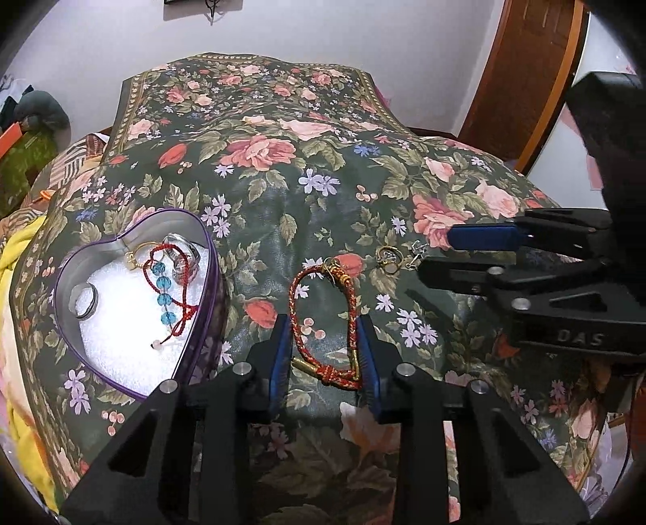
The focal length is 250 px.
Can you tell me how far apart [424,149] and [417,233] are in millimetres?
114

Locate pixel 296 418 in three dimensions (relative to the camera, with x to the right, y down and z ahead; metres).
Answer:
(-0.013, 0.072, 0.096)

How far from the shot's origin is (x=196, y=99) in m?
0.419

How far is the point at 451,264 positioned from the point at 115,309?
176 millimetres

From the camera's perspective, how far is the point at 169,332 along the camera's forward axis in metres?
0.087

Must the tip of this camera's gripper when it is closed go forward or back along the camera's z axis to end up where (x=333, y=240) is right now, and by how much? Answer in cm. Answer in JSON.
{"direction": "forward", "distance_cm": 3.3}

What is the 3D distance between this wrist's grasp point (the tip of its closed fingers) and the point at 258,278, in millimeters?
47

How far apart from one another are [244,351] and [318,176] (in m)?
0.126

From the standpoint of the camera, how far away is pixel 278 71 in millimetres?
521

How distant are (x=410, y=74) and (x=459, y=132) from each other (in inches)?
32.59

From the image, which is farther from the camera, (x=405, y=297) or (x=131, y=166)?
(x=131, y=166)

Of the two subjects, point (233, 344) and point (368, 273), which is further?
point (368, 273)

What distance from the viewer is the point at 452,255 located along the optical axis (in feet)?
0.559

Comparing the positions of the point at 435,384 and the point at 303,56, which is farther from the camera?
the point at 303,56

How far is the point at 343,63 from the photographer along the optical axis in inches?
46.11

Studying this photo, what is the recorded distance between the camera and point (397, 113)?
161.4 centimetres

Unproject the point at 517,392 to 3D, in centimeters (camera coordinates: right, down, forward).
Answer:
(12.3, 8.4, 10.4)

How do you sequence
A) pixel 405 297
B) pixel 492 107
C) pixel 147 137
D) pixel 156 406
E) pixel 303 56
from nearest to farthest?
pixel 156 406 < pixel 405 297 < pixel 147 137 < pixel 303 56 < pixel 492 107

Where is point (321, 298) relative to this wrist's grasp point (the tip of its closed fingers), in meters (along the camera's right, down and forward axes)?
(-0.001, -0.013, 0.010)

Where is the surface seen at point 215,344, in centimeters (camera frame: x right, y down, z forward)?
(-5.4, 4.2, 11.0)

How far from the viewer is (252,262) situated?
14.6 cm

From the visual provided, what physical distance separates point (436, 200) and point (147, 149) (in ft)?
0.922

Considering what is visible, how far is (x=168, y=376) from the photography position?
0.072 metres

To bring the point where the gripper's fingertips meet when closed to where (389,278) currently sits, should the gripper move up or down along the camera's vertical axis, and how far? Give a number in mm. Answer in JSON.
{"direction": "up", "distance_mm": 23}

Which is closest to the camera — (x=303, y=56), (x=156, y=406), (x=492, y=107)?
(x=156, y=406)

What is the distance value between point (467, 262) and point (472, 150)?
213 millimetres

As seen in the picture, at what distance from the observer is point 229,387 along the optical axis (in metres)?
0.068
